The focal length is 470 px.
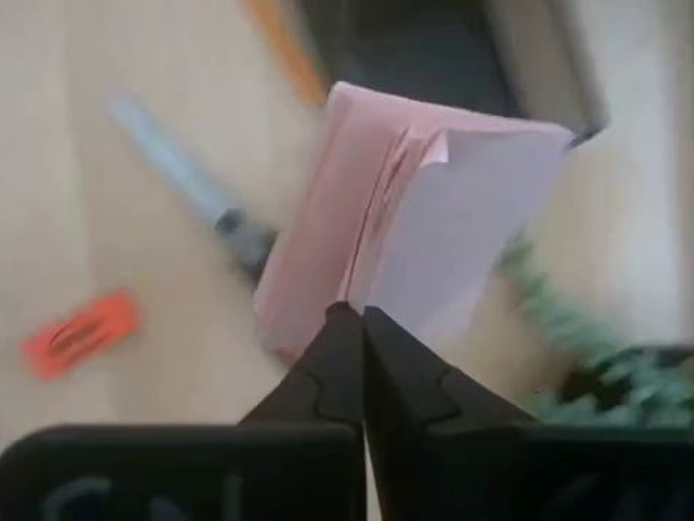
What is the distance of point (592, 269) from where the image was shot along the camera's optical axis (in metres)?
0.31

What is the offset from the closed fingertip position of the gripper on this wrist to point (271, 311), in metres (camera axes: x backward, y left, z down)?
(-0.015, 0.021, -0.004)

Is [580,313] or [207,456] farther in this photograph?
[580,313]

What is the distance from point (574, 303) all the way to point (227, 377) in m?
0.22

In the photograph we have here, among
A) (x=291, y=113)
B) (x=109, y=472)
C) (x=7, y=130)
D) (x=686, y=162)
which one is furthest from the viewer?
(x=686, y=162)

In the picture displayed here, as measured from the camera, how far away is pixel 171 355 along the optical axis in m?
0.22

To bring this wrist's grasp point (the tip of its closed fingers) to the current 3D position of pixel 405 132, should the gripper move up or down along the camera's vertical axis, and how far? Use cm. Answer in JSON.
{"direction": "up", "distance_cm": 4.6}

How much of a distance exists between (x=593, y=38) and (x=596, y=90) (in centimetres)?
3.2

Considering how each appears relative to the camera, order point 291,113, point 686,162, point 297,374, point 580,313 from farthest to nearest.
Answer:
point 686,162 → point 580,313 → point 291,113 → point 297,374

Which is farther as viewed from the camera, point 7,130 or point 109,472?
point 7,130

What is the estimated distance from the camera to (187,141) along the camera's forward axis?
221 mm

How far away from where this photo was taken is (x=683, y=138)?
0.33 metres

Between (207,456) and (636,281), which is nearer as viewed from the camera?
(207,456)

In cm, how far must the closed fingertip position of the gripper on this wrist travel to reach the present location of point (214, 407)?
14.8

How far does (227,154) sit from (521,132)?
0.15 m

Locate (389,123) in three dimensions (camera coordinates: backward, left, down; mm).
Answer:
(-103, -9, -30)

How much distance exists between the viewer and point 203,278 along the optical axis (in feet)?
0.74

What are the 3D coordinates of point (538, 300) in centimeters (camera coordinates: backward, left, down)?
(-28.6, -11.1, 2.3)

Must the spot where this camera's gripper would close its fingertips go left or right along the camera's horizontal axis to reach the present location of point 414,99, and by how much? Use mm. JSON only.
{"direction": "right", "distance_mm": 35}

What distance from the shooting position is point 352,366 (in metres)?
0.07

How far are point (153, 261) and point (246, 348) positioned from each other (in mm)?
63

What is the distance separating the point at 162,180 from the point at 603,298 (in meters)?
0.28

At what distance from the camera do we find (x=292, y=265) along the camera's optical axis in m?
0.12

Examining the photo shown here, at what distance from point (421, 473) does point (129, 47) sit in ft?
0.74

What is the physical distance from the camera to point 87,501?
0.03m

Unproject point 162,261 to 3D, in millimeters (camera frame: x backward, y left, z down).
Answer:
(-218, 89, 0)

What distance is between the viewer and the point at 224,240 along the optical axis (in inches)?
9.01
